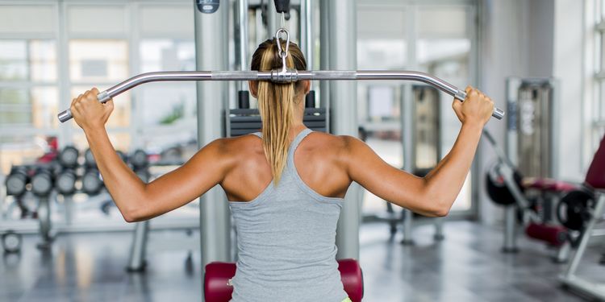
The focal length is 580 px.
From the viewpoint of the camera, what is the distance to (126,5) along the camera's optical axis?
571 cm

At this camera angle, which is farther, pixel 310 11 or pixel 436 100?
pixel 436 100

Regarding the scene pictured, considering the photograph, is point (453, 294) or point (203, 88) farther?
point (453, 294)

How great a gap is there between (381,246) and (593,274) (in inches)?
64.3

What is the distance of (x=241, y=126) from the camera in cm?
199

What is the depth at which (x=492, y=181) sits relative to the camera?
15.7 ft

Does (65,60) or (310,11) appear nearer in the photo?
(310,11)

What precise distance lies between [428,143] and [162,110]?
2757 millimetres

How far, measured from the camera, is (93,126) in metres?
1.12

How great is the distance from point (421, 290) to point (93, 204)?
318cm

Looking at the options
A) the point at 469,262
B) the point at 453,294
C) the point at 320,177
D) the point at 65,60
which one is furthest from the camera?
the point at 65,60

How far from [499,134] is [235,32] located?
422 cm

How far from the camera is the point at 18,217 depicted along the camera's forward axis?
569cm

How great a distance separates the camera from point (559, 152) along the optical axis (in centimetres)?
525

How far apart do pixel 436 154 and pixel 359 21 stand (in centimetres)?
156

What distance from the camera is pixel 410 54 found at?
19.7ft

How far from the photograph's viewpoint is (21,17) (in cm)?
561

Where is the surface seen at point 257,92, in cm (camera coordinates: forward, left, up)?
(118, 9, 12)

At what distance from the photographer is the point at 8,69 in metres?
5.66

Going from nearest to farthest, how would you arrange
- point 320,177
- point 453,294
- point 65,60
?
point 320,177 < point 453,294 < point 65,60

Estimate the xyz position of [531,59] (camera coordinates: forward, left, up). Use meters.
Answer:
(5.77, -2.29, 0.92)

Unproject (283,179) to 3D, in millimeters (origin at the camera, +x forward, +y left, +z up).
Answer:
(1126, 37, -55)

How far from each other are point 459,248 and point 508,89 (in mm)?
1370
